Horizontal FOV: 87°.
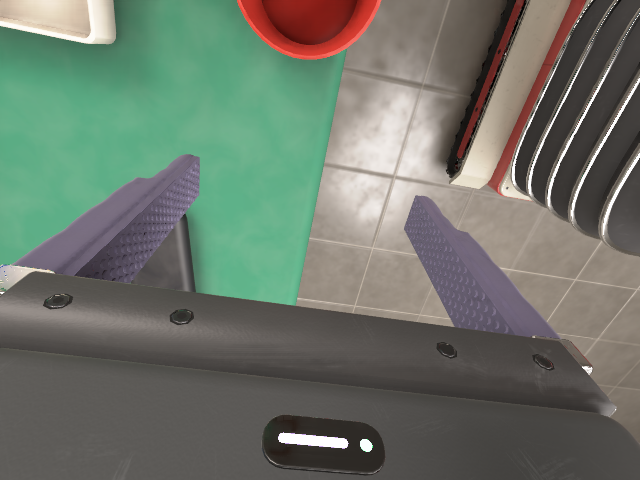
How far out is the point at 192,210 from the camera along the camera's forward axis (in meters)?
0.407

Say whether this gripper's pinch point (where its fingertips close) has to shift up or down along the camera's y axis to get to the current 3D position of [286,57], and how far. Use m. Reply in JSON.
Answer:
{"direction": "up", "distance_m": 0.150}

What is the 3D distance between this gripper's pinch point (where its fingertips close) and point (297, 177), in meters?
0.189

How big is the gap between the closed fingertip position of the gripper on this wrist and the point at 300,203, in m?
0.200

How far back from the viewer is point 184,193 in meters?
0.175

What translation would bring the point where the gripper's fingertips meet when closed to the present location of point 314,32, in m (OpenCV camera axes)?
(0.002, -0.167, 0.111)

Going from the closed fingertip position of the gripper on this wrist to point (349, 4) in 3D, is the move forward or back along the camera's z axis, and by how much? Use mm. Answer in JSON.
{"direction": "forward", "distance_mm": 101}

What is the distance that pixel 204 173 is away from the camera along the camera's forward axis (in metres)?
0.385

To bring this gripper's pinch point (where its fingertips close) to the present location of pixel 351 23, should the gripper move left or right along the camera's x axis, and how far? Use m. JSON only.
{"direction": "right", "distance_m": 0.035}

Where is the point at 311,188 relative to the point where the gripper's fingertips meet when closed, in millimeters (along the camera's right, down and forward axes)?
(-3, -33, 191)

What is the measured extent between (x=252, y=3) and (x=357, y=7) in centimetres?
9.3

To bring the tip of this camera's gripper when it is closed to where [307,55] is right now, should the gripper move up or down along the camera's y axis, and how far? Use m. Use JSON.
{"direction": "up", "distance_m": 0.119}

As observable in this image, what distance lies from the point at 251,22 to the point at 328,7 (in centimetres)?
9.7

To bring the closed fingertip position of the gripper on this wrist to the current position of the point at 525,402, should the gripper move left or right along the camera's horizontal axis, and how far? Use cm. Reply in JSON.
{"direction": "right", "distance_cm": 5.0}

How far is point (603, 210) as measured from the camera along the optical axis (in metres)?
0.641

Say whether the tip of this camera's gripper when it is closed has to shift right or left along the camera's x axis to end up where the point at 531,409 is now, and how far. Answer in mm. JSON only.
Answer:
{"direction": "right", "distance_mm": 49}

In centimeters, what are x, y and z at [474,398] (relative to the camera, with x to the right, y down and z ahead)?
(3.1, 3.2, 6.9)

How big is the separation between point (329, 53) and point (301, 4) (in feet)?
0.285

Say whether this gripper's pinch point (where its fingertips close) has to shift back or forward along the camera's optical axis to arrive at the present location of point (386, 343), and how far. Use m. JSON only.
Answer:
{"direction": "back", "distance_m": 0.131}

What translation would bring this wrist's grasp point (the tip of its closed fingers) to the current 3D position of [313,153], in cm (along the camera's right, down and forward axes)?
(0.0, -6.9, 17.0)
